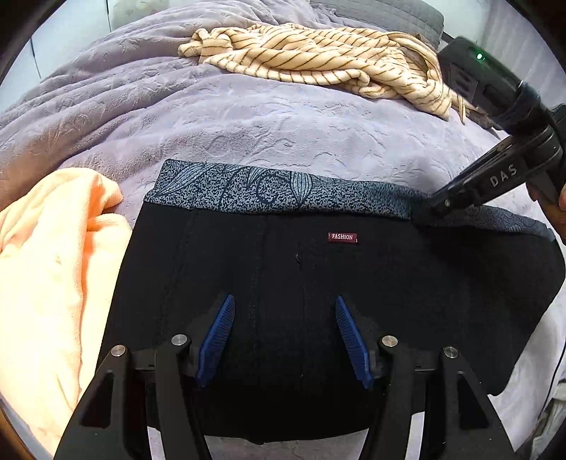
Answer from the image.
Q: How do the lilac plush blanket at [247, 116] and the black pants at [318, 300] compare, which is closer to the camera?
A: I'd say the black pants.
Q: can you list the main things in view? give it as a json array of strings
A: ["black garment with a patterned waistband", "cream striped cloth", "pale orange cloth", "greyish lilac blanket", "black gripper fingers", "black handheld device"]
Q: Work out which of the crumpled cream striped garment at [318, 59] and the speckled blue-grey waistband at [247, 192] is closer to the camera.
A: The speckled blue-grey waistband is closer.
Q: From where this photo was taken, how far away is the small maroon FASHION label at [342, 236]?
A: Its depth is about 14.9 centimeters.
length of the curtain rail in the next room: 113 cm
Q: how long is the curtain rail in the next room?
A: the curtain rail in the next room is 113 cm long.
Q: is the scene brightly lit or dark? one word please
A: bright
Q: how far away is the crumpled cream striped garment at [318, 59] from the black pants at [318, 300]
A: It's about 36.6 centimeters.
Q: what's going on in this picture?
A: a black garment with a patterned blue-grey waistband is spread out on a soft greyish blanket, with other cloths around it and black gripper parts reaching into view.
